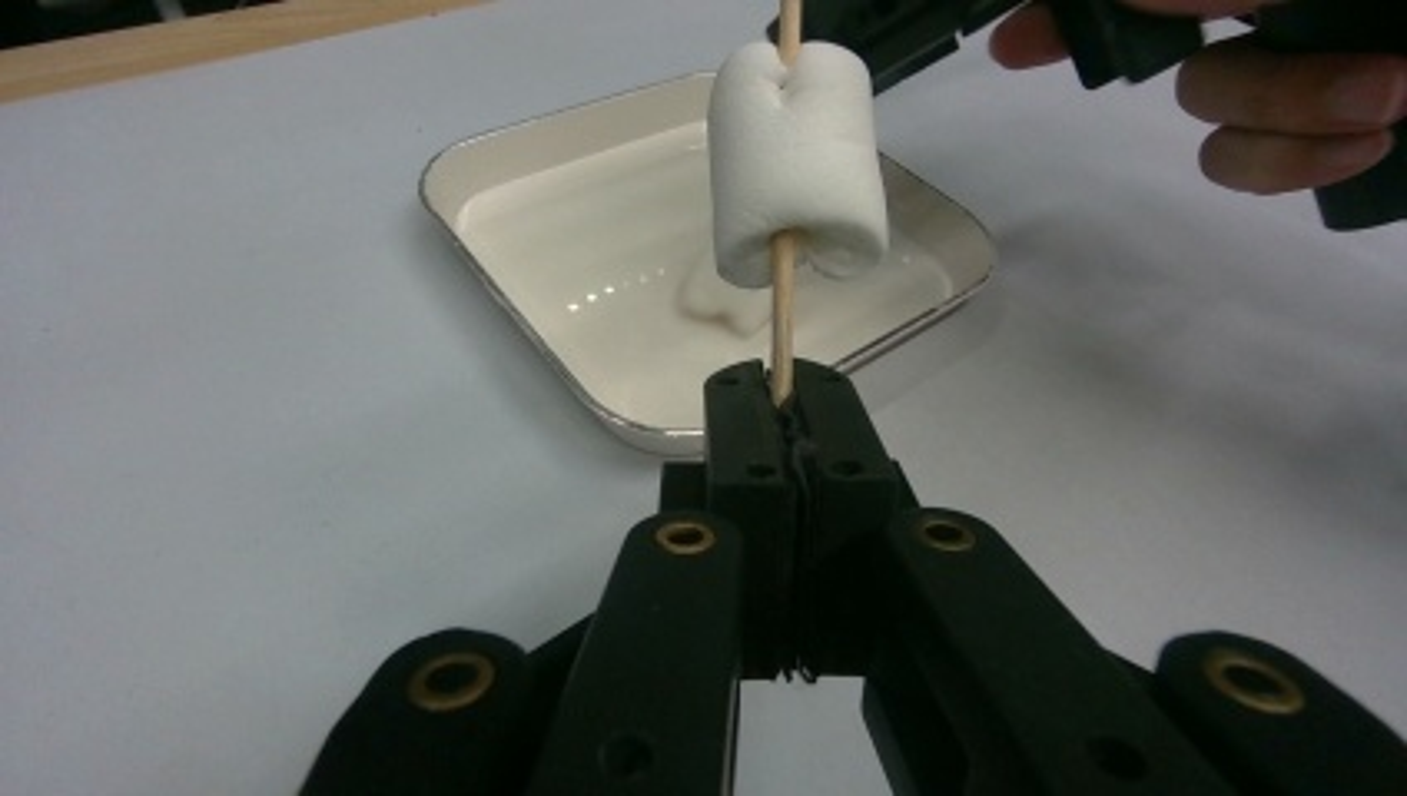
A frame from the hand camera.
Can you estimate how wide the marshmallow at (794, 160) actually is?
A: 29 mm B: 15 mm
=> A
